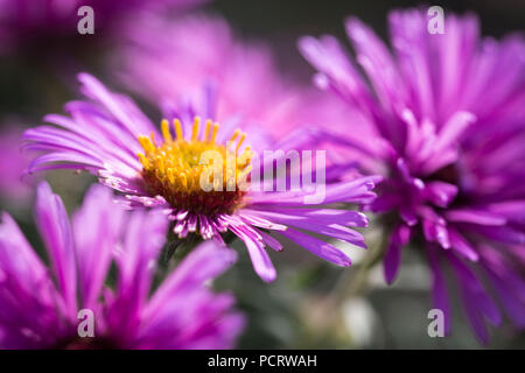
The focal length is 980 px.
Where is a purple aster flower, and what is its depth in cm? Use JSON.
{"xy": [182, 171], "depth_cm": 10.7}
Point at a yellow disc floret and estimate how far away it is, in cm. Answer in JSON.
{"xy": [196, 168], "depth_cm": 10.8}
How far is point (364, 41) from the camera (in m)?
0.120
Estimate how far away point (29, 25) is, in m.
0.146
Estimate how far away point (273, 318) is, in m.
0.131
